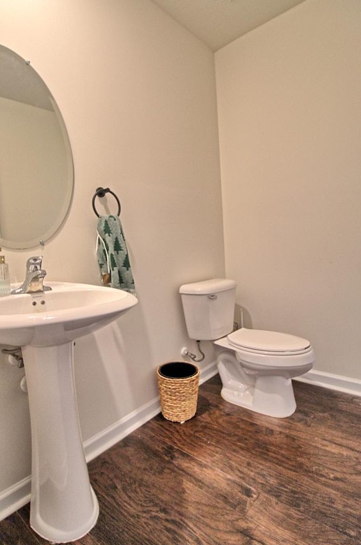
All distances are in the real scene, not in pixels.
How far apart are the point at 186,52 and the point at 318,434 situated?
7.69ft

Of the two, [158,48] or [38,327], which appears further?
[158,48]

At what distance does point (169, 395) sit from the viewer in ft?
5.19

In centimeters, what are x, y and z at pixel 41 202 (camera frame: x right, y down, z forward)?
(-57, -29, 123)

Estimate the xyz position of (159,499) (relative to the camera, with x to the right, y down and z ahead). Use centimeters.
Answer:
(-8, 88, 112)

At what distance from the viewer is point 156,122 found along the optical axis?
5.65ft

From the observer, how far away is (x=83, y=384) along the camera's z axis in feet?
4.44

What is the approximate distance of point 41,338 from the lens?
79 centimetres

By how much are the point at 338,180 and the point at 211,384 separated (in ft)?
4.97

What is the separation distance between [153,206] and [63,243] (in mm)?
597

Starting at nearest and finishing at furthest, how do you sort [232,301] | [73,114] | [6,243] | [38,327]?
[38,327] < [6,243] < [73,114] < [232,301]

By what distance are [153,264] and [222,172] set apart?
1.00m

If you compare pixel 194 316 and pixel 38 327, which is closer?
pixel 38 327

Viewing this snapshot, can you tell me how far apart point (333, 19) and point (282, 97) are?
16.7 inches

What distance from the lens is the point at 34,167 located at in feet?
3.99

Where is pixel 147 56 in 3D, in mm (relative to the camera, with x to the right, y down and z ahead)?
(-183, -1190, 1674)

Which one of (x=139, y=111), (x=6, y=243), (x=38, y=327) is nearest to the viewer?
(x=38, y=327)

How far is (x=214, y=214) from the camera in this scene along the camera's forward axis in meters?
2.20

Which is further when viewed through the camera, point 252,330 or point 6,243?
point 252,330

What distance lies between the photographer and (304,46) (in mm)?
1832

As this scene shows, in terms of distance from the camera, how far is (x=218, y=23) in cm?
193

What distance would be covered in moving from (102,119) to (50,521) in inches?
65.3

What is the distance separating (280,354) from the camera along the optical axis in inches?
60.6
